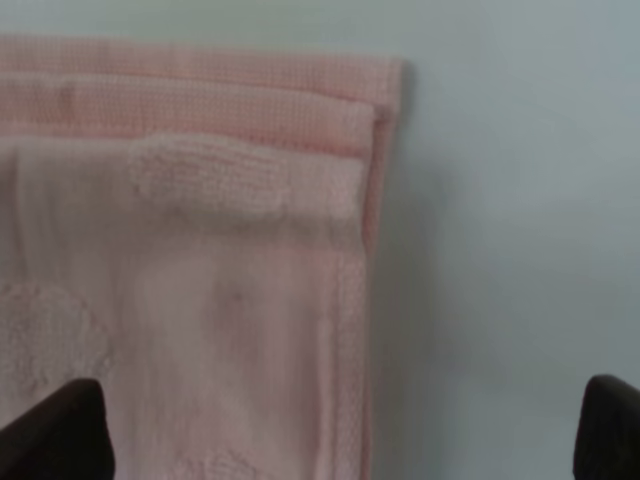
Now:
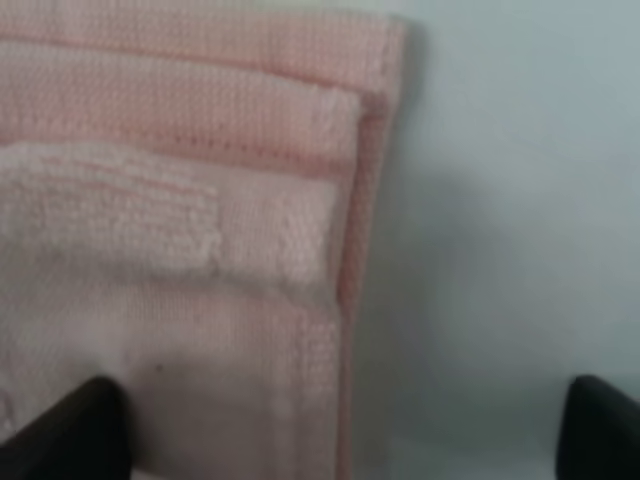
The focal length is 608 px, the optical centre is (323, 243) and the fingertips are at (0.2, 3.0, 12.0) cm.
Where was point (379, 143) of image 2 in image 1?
[386, 139]
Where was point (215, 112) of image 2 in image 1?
[278, 119]
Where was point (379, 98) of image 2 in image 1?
[386, 108]
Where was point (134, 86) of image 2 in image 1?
[225, 103]
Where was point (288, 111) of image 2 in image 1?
[326, 117]
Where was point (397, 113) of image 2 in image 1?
[398, 118]
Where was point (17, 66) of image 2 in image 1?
[146, 92]
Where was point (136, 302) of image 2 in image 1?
[224, 247]
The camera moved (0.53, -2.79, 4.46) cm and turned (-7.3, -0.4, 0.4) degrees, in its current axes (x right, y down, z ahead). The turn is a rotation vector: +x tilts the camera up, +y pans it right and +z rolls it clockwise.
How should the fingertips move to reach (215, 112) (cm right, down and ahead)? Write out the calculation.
Match in image 1: (278, 119)
Lens distortion: small
Corrected for the turn = (278, 119) rotated by (7.3, 0.4, -0.4) degrees = (280, 36)
Parallax in y = 36 − 112 = -76 px
Pixels from centre = 36 − 243 = -207 px
Depth = (focal length × move down − pixels from centre × move ahead) / parallax = (608 × (-2.79) − (-207) × 4.46) / (-76) = (-1696.32 − (-923.22)) / (-76) = -773.1 / (-76) = 10.2 cm
Right of the camera = (x − centre x) × depth / focal length = (215 − 323) × 10.2 / 608 = -1.8 cm
Down from the camera = (y − centre y) × depth / focal length = (112 − 243) × 10.2 / 608 = -2.2 cm
From the fingertips = (right, down, depth) − fingertips = (-1.8, -2.2, 10.2) − (0.2, 3.0, 12.0) = (-2.0, -5.2, -1.8) cm
Would closing now pinch that exact spot? no
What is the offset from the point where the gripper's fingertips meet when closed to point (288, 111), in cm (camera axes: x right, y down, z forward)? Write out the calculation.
Match in image 1: (326, 117)
Lens distortion: small
Corrected for the turn = (326, 117) rotated by (7.3, 0.4, -0.4) degrees = (329, 34)
Parallax in y = 34 − 111 = -77 px
Pixels from centre = 34 − 243 = -209 px
Depth = (focal length × move down − pixels from centre × move ahead) / parallax = (608 × (-2.79) − (-209) × 4.46) / (-77) = (-1696.32 − (-932.14)) / (-77) = -764.18 / (-77) = 9.9 cm
Right of the camera = (x − centre x) × depth / focal length = (288 − 323) × 9.9 / 608 = -0.6 cm
Down from the camera = (y − centre y) × depth / focal length = (111 − 243) × 9.9 / 608 = -2.1 cm
From the fingertips = (right, down, depth) − fingertips = (-0.6, -2.1, 9.9) − (0.2, 3.0, 12.0) = (-0.8, -5.1, -2.1) cm
Would closing now pinch that exact spot? no
